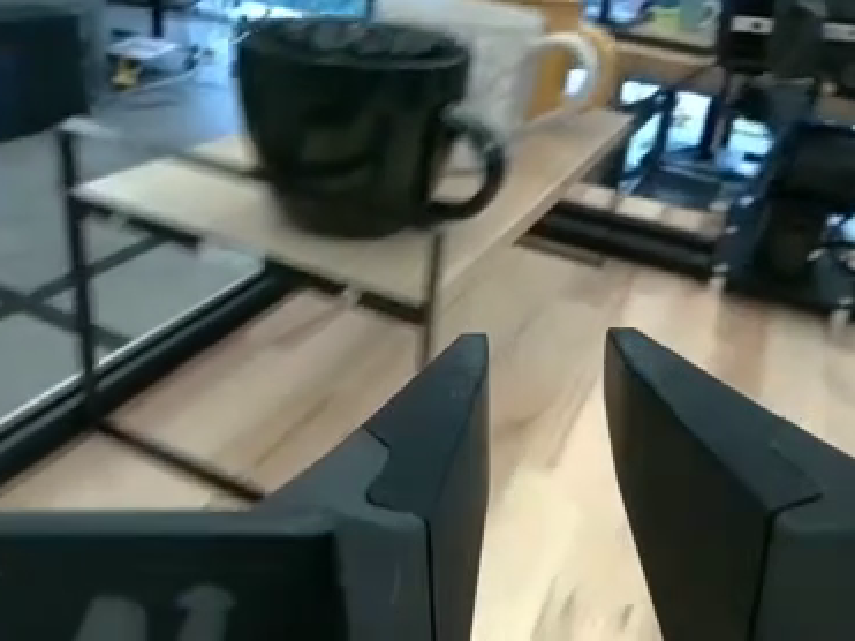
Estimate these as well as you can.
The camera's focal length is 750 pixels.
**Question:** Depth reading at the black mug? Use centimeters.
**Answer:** Approximately 30.5 cm.

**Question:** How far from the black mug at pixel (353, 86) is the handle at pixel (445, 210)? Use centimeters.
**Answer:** Approximately 7.5 cm.

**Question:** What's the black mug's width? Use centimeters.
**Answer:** Approximately 10.5 cm.

